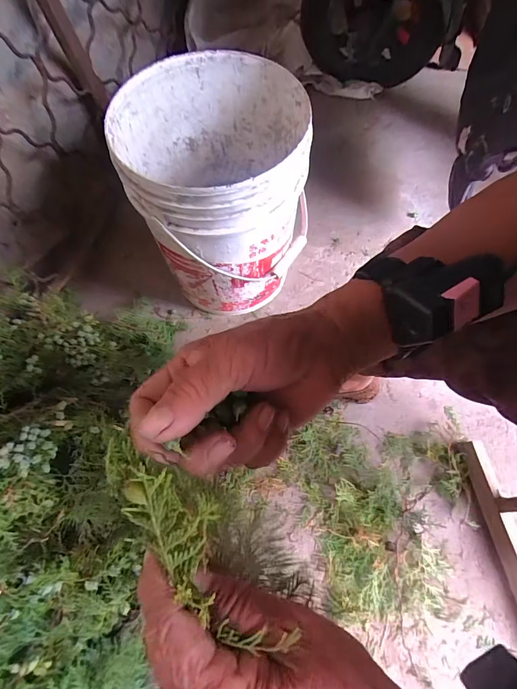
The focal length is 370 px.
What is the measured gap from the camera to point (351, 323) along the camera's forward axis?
8.66 inches

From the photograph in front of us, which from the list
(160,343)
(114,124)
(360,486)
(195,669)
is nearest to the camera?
(195,669)

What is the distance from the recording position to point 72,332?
63.2 cm

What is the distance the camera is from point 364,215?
2.729 ft

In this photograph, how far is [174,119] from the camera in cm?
61.0

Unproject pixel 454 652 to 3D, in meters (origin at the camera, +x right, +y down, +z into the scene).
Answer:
(0.280, 0.441, 0.525)

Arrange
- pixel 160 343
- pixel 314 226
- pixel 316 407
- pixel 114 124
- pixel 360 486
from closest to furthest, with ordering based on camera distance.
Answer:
pixel 316 407
pixel 114 124
pixel 360 486
pixel 160 343
pixel 314 226

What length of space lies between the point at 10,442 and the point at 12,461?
0.094ft

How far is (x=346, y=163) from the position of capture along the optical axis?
2.871 ft

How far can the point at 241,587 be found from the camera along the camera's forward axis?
180mm

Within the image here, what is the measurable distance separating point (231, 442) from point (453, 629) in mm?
594

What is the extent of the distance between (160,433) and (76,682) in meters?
0.523

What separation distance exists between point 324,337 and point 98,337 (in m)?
0.567

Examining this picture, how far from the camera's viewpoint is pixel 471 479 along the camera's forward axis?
0.607 metres

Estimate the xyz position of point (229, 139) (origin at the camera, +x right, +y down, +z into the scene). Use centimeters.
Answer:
(-5.3, -36.9, 65.8)

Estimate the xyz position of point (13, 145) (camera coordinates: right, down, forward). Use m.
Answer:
(-0.468, -0.379, 0.700)

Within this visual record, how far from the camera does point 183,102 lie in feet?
1.959

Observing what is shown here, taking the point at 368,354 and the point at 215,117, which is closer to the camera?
the point at 368,354

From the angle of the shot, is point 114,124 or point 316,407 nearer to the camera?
point 316,407

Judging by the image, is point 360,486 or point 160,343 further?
point 160,343

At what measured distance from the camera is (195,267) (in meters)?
0.613

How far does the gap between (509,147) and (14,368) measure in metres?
0.786

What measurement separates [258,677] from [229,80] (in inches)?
27.37
